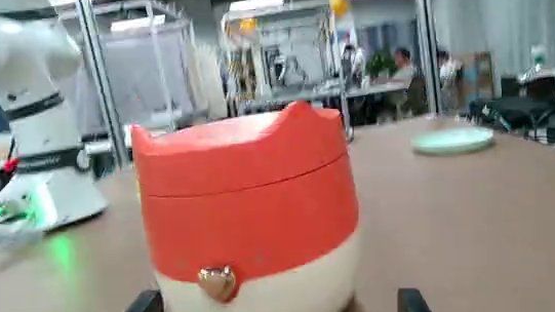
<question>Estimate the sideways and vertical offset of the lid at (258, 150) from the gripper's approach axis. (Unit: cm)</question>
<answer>Go 2.2 centimeters to the left and 4.4 centimeters up.</answer>
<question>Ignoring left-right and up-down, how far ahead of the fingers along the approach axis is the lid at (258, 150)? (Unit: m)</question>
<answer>That'd be 0.099 meters.</answer>
